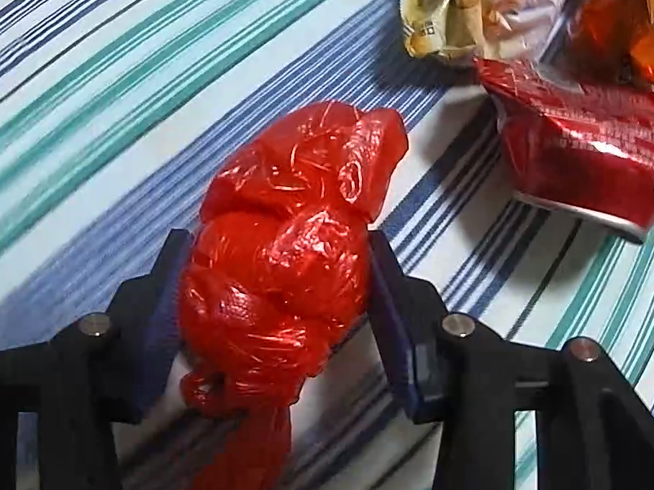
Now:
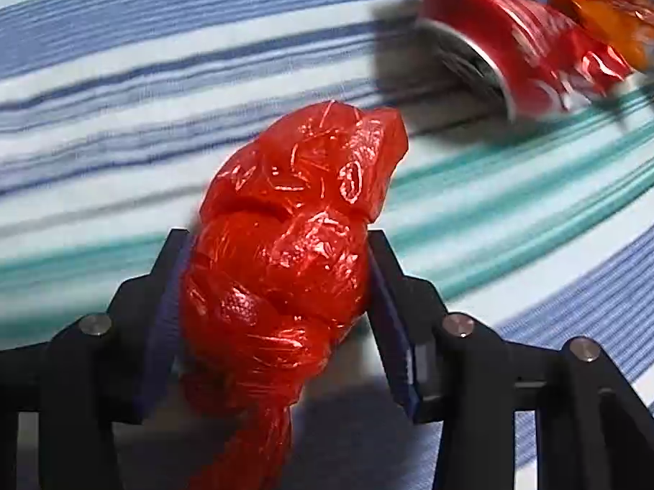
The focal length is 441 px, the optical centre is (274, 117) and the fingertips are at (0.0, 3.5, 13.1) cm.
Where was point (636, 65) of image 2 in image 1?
out of view
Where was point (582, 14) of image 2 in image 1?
[639, 64]
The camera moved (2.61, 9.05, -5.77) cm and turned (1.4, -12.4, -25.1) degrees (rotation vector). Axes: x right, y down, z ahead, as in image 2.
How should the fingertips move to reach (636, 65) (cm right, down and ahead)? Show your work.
In image 1: out of view, so can't triangulate
Estimated depth ~ 13.9 cm
Right of the camera ~ 15.4 cm
Down from the camera ~ -2.2 cm
From the fingertips = (right, down, depth) - fingertips = (15.4, -2.2, 13.9) - (0.0, 3.5, 13.1) = (15.4, -5.7, 0.8) cm
If I closed now, would that point be between the fingertips? no
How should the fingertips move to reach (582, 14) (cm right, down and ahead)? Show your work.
In image 1: (639, 64)
Lens distortion: too large to triangulate
Estimated depth ~ 13.9 cm
Right of the camera ~ 12.1 cm
Down from the camera ~ -4.1 cm
From the fingertips = (right, down, depth) - fingertips = (12.1, -4.1, 13.9) - (0.0, 3.5, 13.1) = (12.1, -7.6, 0.8) cm
If I closed now, would that point be between the fingertips? no
